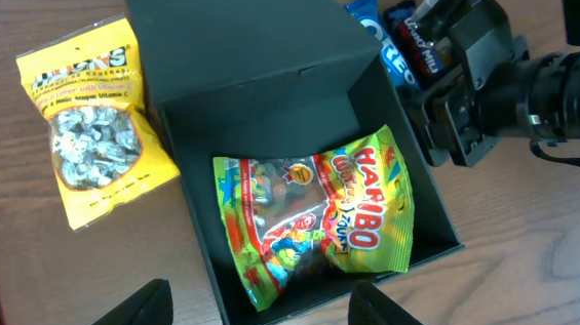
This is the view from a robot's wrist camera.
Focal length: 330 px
When the box at <266, 70> is moved to the yellow packet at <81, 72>, does it go right or left in the photo?
Answer: left
Is a finger opening of 4 centimetres too small for the yellow packet?
Answer: yes
